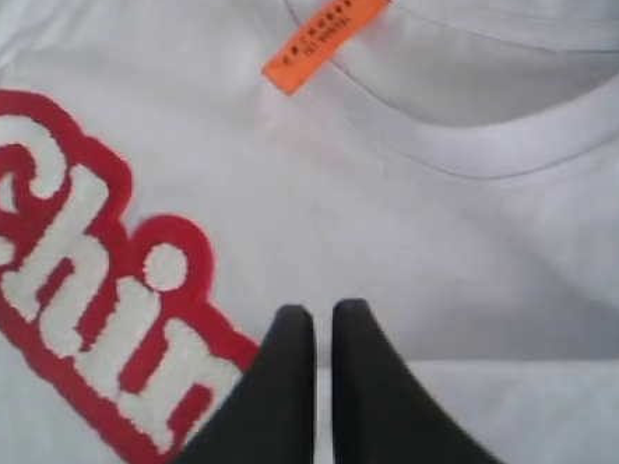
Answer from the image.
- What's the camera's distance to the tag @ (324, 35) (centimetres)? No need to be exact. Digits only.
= 23
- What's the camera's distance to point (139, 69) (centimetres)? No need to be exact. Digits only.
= 28
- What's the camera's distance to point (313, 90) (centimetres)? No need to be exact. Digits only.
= 25
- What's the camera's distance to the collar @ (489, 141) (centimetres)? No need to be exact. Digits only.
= 21
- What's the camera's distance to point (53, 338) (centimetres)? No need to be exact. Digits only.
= 28
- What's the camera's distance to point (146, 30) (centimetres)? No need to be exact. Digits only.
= 28
